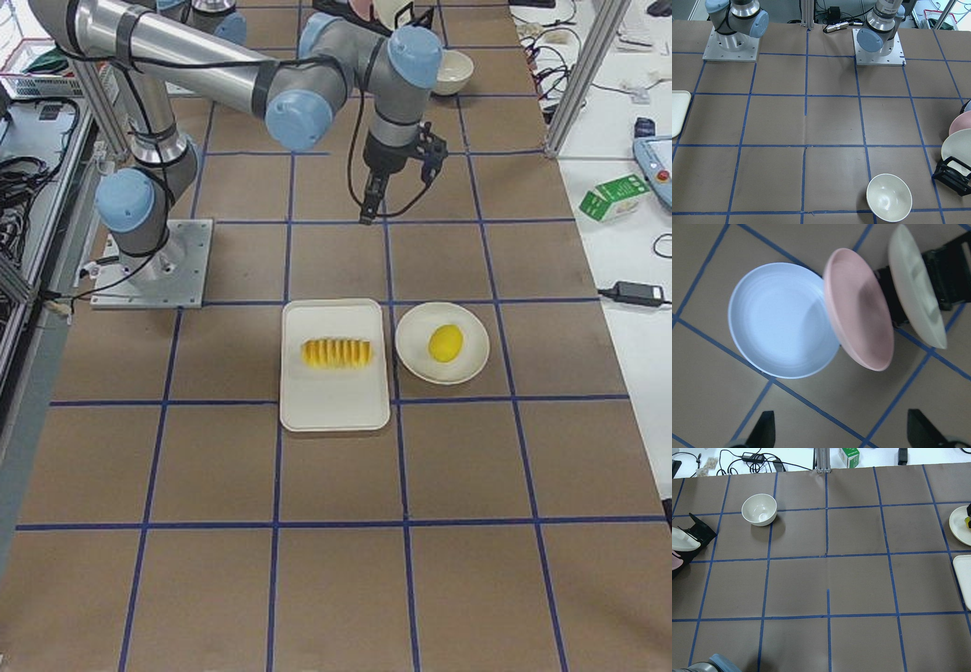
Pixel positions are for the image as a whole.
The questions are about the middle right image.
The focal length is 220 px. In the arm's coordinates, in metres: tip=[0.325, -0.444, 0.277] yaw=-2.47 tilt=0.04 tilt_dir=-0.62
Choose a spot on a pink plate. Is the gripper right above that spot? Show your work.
Pink plate: at (859, 310)
Going straight down, the gripper lands at: (832, 358)
Error right in the image ≈ 0.050 m
Error up in the image ≈ 0.087 m
Image right, in the arm's axes = (cos(yaw), sin(yaw)) = (cos(-2.47), sin(-2.47)) = (-0.783, -0.622)
Image up, in the arm's axes = (-sin(yaw), cos(yaw)) = (0.622, -0.783)
Move = error right × image right + error up × image up = 0.050 × (-0.783, -0.622) + 0.087 × (0.622, -0.783) = (0.015, -0.099) m
New position = tip + move = (0.325, -0.444) + (0.015, -0.099) = (0.340, -0.543) m
Distance to move = √(0.015² + (-0.099)²) = 0.100 m
Lined up (within 0.02 m)? 0.100 ≥ 0.02, so no
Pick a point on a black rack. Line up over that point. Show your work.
Black rack: at (952, 275)
Going straight down, the gripper lands at: (832, 358)
Error right in the image ≈ 0.234 m
Error up in the image ≈ 0.151 m
Image right, in the arm's axes = (cos(yaw), sin(yaw)) = (cos(-2.47), sin(-2.47)) = (-0.783, -0.622)
Image up, in the arm's axes = (-sin(yaw), cos(yaw)) = (0.622, -0.783)
Move = error right × image right + error up × image up = 0.234 × (-0.783, -0.622) + 0.151 × (0.622, -0.783) = (-0.089, -0.264) m
New position = tip + move = (0.325, -0.444) + (-0.089, -0.264) = (0.236, -0.708) m
Distance to move = √((-0.089)² + (-0.264)²) = 0.279 m
Already lined up (within 0.02 m)? 0.279 ≥ 0.02, so no
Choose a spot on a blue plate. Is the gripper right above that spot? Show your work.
Blue plate: at (782, 319)
Going straight down, the gripper lands at: (832, 358)
Error right in the image ≈ -0.096 m
Error up in the image ≈ 0.074 m
Image right, in the arm's axes = (cos(yaw), sin(yaw)) = (cos(-2.47), sin(-2.47)) = (-0.783, -0.622)
Image up, in the arm's axes = (-sin(yaw), cos(yaw)) = (0.622, -0.783)
Move = error right × image right + error up × image up = -0.096 × (-0.783, -0.622) + 0.074 × (0.622, -0.783) = (0.121, 0.002) m
New position = tip + move = (0.325, -0.444) + (0.121, 0.002) = (0.446, -0.442) m
Distance to move = √(0.121² + 0.002²) = 0.121 m
Lined up (within 0.02 m)? 0.121 ≥ 0.02, so no
